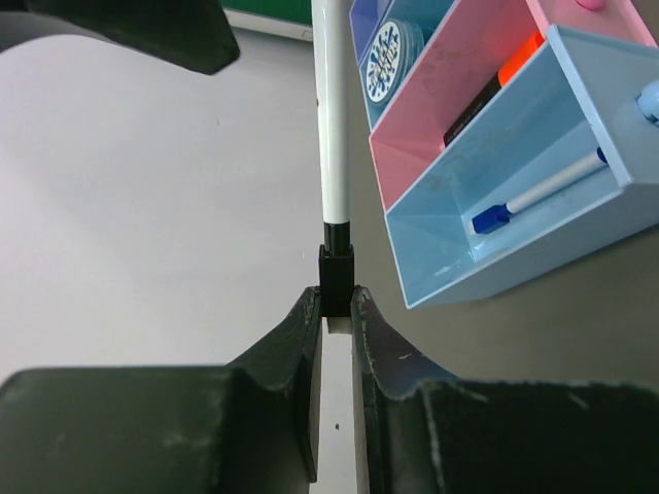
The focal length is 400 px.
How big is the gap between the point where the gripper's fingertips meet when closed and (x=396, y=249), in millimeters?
152

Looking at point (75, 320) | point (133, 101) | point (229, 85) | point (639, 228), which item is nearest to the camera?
point (639, 228)

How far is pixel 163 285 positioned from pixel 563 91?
452 mm

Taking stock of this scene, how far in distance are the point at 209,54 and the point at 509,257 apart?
0.527ft

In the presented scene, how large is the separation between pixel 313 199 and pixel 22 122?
1.256 feet

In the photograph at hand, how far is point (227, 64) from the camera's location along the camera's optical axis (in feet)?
0.395

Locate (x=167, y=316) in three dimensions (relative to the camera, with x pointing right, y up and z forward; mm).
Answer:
(-200, -82, 478)

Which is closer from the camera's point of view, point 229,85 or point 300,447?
point 300,447

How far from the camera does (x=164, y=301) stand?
0.483 metres

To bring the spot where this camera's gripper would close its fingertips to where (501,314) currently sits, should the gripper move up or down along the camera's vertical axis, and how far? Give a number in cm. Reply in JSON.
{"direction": "down", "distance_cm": 2.9}

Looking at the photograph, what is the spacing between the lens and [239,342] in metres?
0.496

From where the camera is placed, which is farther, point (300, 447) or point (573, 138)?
point (573, 138)

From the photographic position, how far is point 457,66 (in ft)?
0.890

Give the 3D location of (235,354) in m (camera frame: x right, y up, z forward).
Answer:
(-0.121, -0.130, 0.490)

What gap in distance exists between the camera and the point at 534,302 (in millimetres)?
263

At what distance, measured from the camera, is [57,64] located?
538 millimetres

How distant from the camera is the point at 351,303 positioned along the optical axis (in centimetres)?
13.5

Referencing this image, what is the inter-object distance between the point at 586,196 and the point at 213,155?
1.568ft

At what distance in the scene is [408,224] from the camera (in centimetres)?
30.5

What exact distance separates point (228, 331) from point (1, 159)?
13.37 inches

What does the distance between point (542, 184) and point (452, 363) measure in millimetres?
170

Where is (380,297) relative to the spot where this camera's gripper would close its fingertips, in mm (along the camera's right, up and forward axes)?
(52, -39, 317)

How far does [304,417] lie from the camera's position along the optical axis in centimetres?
7.7

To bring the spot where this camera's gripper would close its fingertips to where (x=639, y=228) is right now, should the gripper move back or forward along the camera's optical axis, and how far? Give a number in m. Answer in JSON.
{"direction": "forward", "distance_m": 0.049}

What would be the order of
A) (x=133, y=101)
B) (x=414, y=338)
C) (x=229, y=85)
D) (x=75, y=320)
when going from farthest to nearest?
1. (x=229, y=85)
2. (x=133, y=101)
3. (x=75, y=320)
4. (x=414, y=338)

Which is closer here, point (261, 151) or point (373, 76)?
point (373, 76)

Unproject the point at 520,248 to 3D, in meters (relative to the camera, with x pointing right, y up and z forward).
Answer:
(0.087, 0.000, 0.187)
